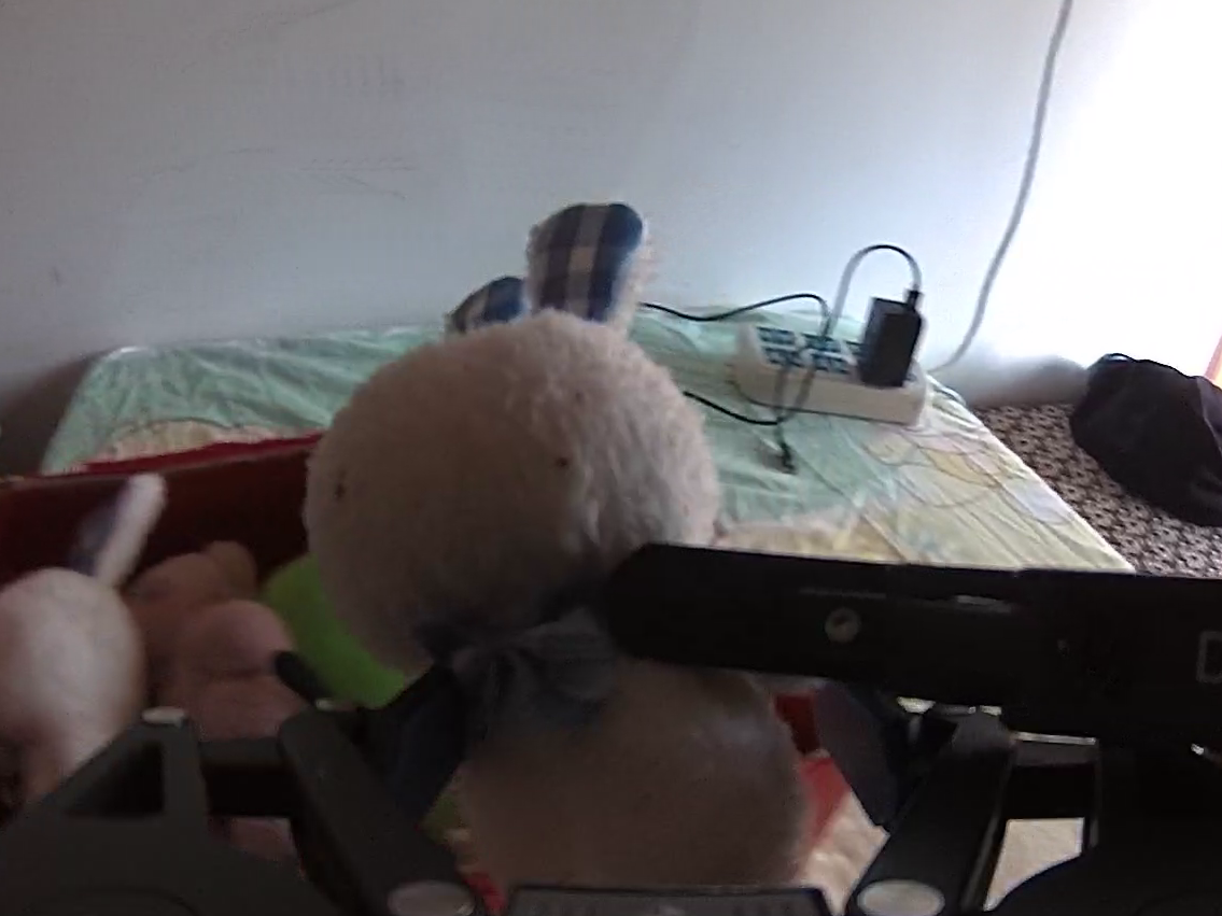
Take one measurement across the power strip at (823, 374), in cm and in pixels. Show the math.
True span ≈ 16.3 cm
Endpoints: (734, 360), (925, 391)
Apparent span = √((925 - 734)² + (391 - 360)²) = 193 px
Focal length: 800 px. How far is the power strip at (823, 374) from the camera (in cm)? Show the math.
Depth = focal length · true span / apparent span = 800 · 16.3 / 193 = 67.6 cm
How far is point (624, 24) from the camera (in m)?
0.581
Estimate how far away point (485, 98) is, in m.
0.578
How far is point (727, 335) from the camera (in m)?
0.739
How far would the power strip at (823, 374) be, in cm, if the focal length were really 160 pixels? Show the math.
Depth = focal length · true span / apparent span = 160 · 16.3 / 193 = 13.5 cm
